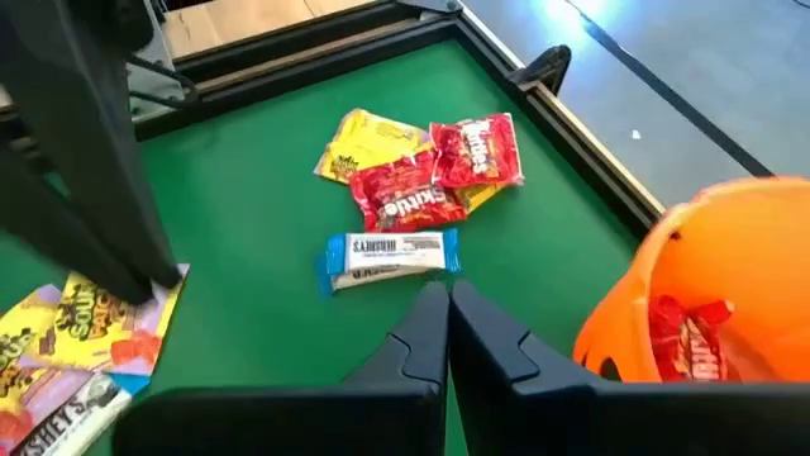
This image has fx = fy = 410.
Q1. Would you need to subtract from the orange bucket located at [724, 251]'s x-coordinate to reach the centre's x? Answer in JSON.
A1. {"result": "yes"}

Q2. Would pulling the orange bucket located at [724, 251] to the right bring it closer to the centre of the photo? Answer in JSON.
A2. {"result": "no"}

